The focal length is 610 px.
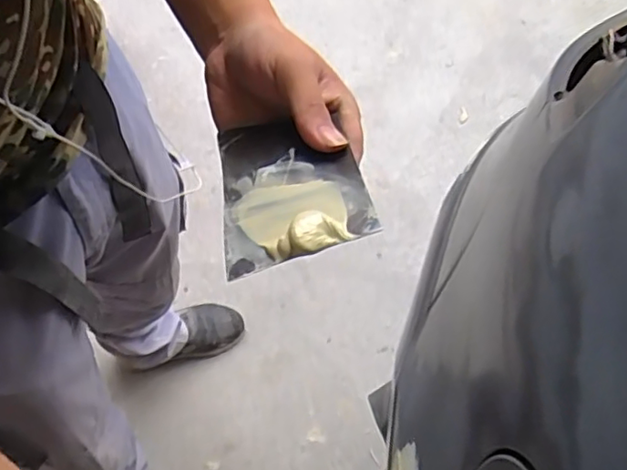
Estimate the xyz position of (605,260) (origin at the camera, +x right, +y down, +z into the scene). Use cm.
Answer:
(13.6, 1.1, 29.3)

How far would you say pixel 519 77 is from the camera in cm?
153.3

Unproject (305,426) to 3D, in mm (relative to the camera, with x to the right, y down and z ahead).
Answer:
(-18, 373, 1226)

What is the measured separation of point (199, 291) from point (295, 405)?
0.318 m

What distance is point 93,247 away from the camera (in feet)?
2.022

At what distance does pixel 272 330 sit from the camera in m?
1.293

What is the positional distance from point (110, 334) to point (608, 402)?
892mm

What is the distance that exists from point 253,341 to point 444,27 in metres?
0.975

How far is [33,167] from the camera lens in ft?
1.578

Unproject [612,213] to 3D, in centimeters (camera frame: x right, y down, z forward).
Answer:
(14.2, -1.1, 29.9)

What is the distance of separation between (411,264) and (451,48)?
0.608 metres

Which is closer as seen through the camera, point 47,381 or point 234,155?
point 234,155

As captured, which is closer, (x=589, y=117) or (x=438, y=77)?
(x=589, y=117)

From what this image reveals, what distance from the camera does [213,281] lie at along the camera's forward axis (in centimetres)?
134.6

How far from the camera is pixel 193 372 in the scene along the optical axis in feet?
4.084

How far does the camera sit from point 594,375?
0.922 ft

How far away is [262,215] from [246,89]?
10.3 centimetres

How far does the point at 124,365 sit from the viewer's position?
4.047 ft

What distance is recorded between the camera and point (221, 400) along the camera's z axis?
4.047 ft

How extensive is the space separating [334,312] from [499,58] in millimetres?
795

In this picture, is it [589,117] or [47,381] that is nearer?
[589,117]

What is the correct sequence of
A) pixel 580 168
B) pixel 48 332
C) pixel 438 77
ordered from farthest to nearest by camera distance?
pixel 438 77 → pixel 48 332 → pixel 580 168

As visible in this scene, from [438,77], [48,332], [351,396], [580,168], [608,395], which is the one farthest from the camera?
[438,77]
